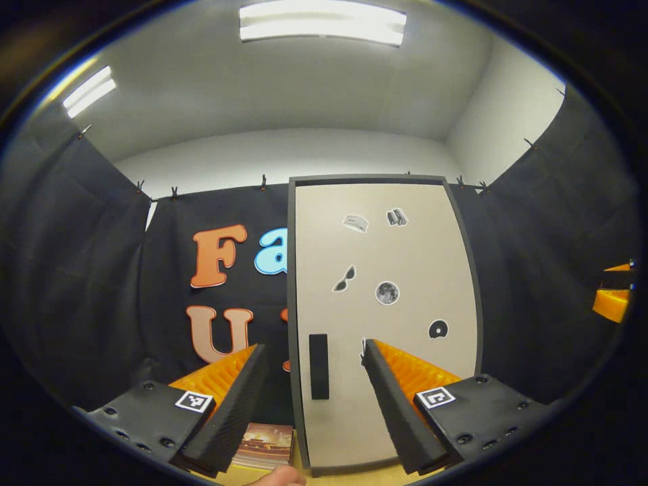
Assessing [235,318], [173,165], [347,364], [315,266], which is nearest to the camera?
[347,364]

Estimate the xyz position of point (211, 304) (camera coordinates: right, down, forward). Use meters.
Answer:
(-0.450, 0.284, 0.752)

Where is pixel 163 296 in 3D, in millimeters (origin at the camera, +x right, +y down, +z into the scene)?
(-728, 280, 757)

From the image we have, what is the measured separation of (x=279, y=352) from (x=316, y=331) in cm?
46.5

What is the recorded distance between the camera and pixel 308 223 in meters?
0.434

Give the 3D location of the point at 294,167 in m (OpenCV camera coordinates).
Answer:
(-0.266, -0.795, 1.879)

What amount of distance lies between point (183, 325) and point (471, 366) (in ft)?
3.318

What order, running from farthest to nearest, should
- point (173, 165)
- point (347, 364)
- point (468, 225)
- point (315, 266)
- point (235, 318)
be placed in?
point (173, 165)
point (468, 225)
point (235, 318)
point (315, 266)
point (347, 364)

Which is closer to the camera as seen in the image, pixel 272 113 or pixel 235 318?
pixel 235 318

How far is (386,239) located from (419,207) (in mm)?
117

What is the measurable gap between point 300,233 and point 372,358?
33.5cm

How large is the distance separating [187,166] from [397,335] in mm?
2381

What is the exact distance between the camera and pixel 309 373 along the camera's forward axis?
0.312 m

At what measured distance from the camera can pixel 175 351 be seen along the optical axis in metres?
0.685

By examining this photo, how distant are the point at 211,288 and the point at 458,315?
85.0cm

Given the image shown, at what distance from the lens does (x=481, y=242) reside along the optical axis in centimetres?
80.5

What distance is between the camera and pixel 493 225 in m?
0.849

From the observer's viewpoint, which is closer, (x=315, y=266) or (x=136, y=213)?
(x=315, y=266)

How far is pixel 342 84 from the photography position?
1440 mm

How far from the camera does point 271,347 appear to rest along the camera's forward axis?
0.687 meters

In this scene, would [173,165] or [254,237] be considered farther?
[173,165]

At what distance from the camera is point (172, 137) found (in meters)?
1.791

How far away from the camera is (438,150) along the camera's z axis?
203.3cm
